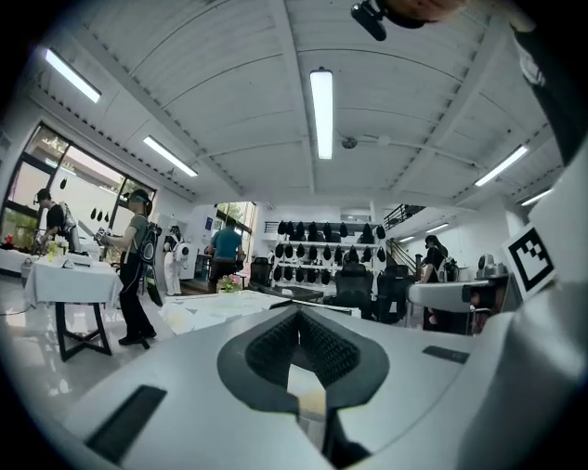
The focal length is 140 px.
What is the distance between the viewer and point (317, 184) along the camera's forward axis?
10.145ft

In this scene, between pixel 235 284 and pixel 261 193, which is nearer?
pixel 235 284

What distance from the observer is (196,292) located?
2.71 meters

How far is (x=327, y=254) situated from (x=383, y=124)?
2.12 m

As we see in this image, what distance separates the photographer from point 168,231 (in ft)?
9.39

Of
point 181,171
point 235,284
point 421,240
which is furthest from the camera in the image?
point 421,240

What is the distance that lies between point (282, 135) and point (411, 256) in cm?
578.3

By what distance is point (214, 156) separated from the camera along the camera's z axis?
2289mm

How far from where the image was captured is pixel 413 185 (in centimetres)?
244.0

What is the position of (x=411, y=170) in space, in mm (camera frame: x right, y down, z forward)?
(2095, -1173, 1958)

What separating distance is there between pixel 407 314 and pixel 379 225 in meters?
1.56

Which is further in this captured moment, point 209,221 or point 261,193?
point 209,221

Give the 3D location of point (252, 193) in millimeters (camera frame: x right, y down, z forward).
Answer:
(-1079, -1070, 3484)

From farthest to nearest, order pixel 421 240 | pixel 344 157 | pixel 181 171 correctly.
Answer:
pixel 421 240
pixel 181 171
pixel 344 157

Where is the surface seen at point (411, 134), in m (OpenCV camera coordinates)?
(1.667, -1.447, 1.382)

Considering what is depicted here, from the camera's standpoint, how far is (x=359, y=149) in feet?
6.31

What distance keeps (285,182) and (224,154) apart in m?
1.42

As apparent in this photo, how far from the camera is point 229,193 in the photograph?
140.57 inches

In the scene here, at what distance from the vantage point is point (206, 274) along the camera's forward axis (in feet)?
12.91

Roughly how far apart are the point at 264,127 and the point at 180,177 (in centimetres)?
269.2

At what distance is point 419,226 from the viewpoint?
3.56 m

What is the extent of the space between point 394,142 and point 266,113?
1834 millimetres

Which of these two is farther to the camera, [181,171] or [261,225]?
[261,225]
